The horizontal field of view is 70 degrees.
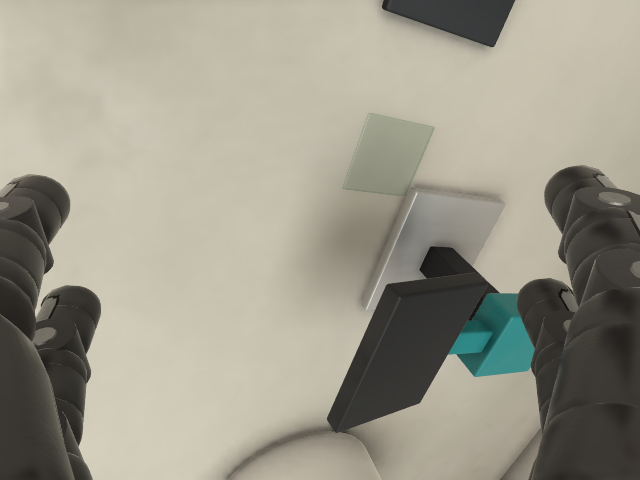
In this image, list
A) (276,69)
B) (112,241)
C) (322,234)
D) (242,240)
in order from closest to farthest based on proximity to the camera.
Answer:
(276,69) < (112,241) < (242,240) < (322,234)

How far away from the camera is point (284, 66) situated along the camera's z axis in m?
0.271

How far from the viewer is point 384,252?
383mm

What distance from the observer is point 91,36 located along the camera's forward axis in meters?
0.228

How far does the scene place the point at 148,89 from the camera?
9.88 inches

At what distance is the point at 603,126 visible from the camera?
0.400m

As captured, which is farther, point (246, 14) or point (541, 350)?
point (246, 14)

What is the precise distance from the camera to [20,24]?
21.5 centimetres

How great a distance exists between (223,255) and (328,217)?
8.3 centimetres

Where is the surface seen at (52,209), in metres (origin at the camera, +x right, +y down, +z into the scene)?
(-0.068, -0.008, 0.115)

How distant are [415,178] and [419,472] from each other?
1.636 feet

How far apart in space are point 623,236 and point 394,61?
23.9 cm

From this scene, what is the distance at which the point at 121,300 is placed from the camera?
0.319m

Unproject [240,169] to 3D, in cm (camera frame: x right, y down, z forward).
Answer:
(-5.2, -4.6, 29.7)

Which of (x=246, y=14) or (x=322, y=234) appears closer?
(x=246, y=14)

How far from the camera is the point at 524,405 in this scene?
66.6 centimetres

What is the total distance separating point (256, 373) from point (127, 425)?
4.58 inches

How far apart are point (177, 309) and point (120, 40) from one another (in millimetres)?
189

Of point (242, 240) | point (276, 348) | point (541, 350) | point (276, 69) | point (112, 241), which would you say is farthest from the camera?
point (276, 348)

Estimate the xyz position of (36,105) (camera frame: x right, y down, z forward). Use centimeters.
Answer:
(-14.7, -7.0, 23.6)

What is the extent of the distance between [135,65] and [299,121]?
10.1 centimetres

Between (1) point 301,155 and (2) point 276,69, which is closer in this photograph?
(2) point 276,69

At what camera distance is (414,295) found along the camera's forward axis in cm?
23.1
